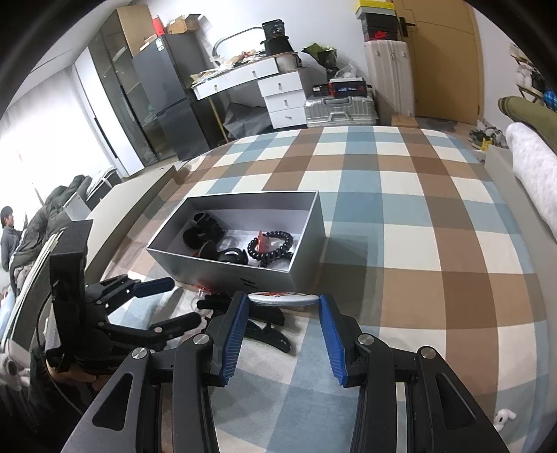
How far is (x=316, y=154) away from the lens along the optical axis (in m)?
0.40

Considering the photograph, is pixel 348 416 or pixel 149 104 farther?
pixel 149 104

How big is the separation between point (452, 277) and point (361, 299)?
0.332 ft

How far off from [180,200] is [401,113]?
61.73 inches

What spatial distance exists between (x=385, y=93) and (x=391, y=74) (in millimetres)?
160

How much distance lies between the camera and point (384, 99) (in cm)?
115.2

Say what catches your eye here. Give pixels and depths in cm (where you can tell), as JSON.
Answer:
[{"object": "red charm", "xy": [261, 243], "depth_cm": 23.5}, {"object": "white earbud", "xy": [504, 415]}, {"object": "grey open box", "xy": [243, 270], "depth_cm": 16.2}, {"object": "round white badge", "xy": [282, 299], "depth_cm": 11.8}, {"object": "desk", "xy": [251, 73], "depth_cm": 126.5}]

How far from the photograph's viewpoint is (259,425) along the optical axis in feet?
0.41

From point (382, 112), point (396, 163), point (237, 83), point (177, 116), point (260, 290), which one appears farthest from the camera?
point (177, 116)

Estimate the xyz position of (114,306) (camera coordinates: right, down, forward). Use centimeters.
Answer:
(-18.5, 6.9, 17.1)

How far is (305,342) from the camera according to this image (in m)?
0.17

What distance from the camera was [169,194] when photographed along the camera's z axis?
45.4cm

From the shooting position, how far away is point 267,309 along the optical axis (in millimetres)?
184

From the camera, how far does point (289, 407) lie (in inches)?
5.25

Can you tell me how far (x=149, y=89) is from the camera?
1399mm

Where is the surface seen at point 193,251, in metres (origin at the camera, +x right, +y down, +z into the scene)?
(-0.127, 0.012, 0.279)

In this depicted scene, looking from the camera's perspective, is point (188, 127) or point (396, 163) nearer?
point (396, 163)

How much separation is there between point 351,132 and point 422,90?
176.6 cm
